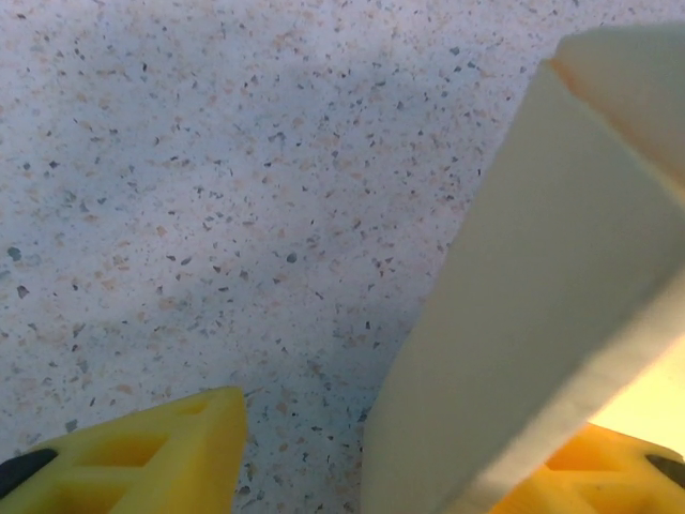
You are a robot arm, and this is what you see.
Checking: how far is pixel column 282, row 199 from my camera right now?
Looks like 137 mm.
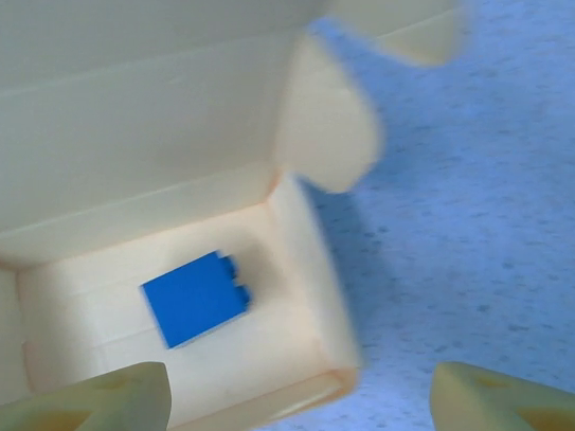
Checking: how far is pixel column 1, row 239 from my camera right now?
Looks like 179 mm.
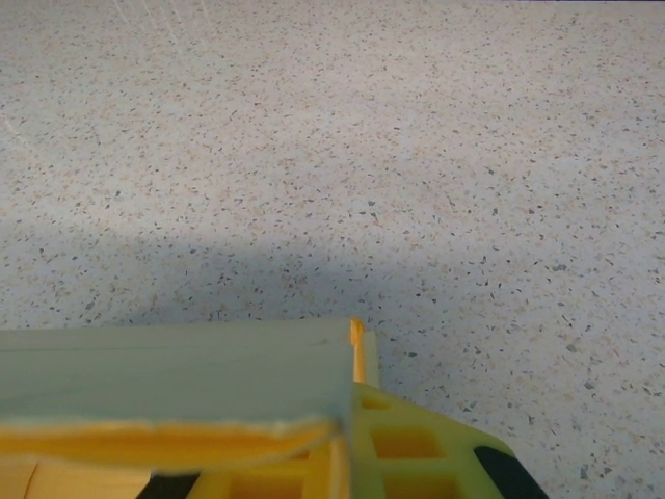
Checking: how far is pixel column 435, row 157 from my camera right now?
Looks like 264 mm.
